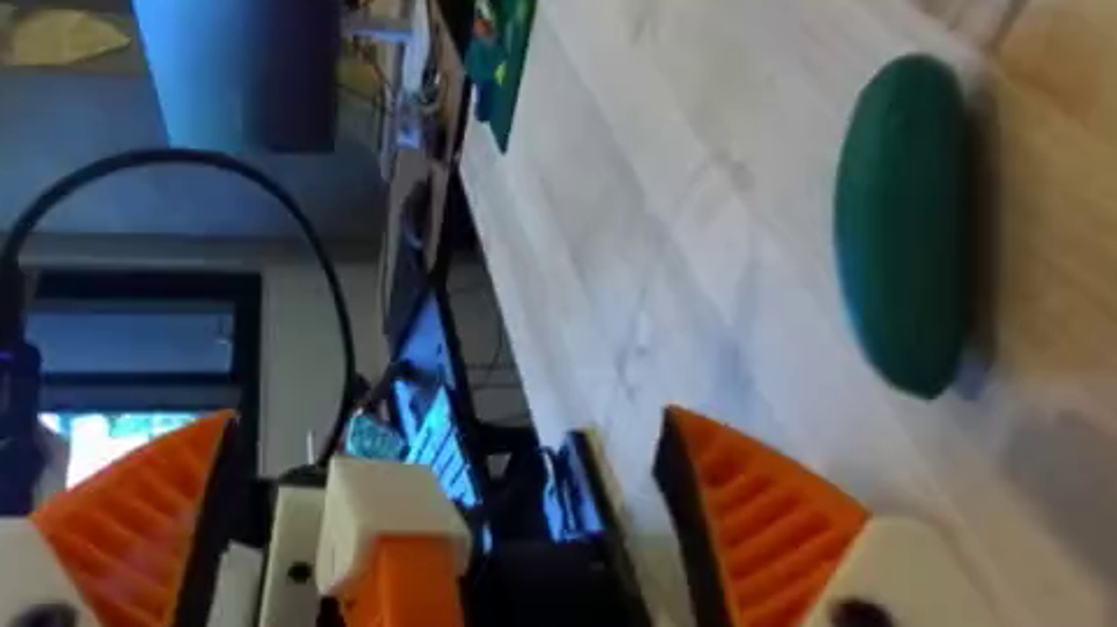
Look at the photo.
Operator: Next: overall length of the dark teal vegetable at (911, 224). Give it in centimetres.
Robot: About 9.0cm.
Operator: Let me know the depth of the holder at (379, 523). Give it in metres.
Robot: About 0.222m.
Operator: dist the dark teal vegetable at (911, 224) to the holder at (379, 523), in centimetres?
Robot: About 16.3cm.
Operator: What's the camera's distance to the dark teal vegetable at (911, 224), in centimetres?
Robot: About 22.6cm.
